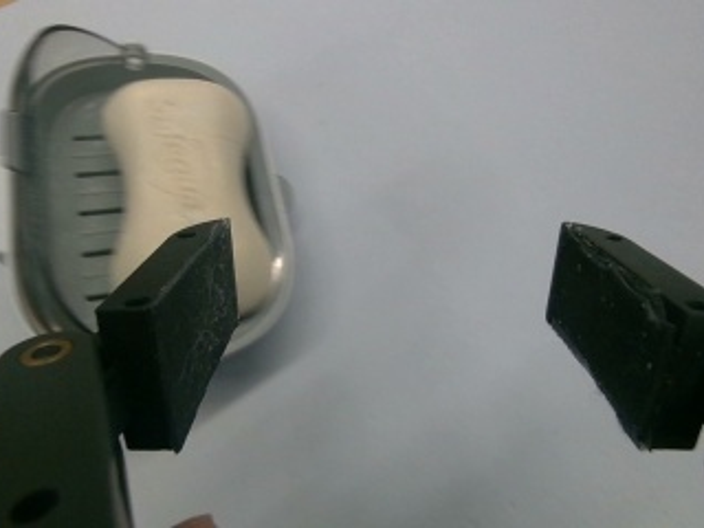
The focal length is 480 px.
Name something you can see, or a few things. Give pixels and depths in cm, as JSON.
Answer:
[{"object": "soap dish", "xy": [40, 141], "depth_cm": 19.3}]

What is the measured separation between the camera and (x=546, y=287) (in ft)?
0.647

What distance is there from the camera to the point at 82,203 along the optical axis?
18.6cm

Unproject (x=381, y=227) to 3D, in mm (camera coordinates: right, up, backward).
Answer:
(13, 16, -210)

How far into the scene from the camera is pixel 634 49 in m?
0.235

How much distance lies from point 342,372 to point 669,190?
16.6cm

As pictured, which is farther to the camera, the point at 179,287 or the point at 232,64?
the point at 232,64

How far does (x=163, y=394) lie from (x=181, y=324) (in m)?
0.012

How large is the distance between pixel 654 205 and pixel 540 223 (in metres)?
0.053

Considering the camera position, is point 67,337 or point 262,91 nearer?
point 67,337

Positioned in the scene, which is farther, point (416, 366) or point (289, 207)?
point (289, 207)

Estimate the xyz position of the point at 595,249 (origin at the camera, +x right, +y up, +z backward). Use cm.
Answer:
(4.8, 0.3, -9.2)

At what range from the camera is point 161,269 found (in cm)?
8.4

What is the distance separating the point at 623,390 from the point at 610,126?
7.08 inches

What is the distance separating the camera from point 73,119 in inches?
7.74

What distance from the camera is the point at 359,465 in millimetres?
176

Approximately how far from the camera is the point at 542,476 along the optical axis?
17.4cm

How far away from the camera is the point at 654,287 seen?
77 mm
